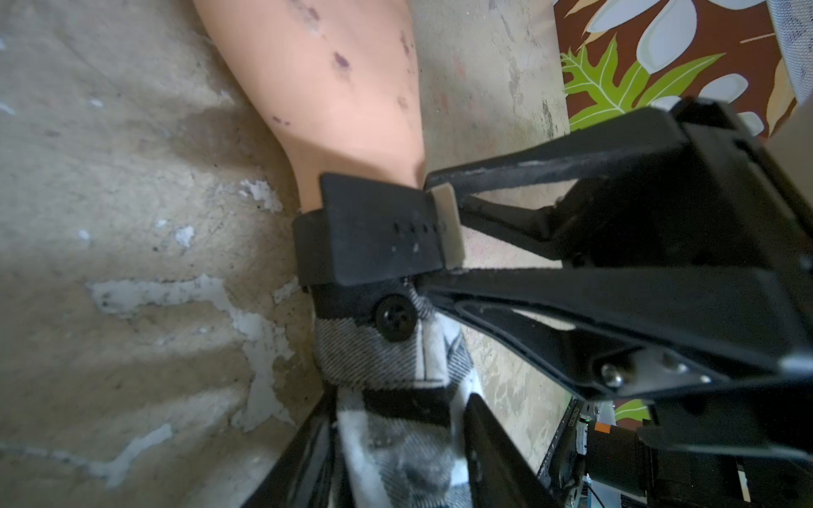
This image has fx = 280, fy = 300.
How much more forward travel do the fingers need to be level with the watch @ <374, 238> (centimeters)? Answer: The watch @ <374, 238> is 1.0 cm ahead.
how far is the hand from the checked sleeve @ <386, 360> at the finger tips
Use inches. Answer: Around 1.0 in, I'd say.
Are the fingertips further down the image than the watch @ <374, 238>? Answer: Yes.
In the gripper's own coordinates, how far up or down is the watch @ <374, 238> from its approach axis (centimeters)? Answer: Move 5.5 cm up.
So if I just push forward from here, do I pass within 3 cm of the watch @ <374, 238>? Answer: No
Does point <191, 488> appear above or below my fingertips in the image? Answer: In the image, point <191, 488> is below the fingertips.
